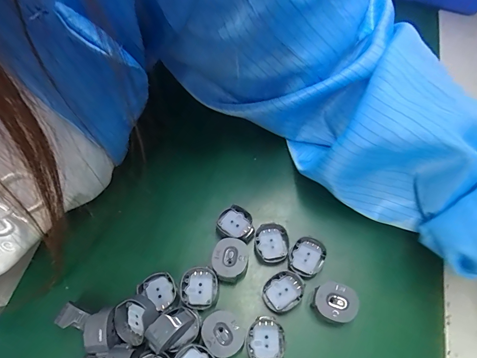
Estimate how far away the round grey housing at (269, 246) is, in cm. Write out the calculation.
Edge pixels: (272, 222), (272, 264)
Physical size ≈ 3.0 cm
Size in the image = 264 − 222 = 42 px
Focal length ≈ 310 px
Distance = focal length × physical size ÷ size in the image = 310 × 3.0 ÷ 42 = 22.1 cm
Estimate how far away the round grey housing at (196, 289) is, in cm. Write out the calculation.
Edge pixels: (198, 266), (198, 311)
Physical size ≈ 3.1 cm
Size in the image = 311 − 266 = 45 px
Distance = focal length × physical size ÷ size in the image = 310 × 3.1 ÷ 45 = 21.4 cm
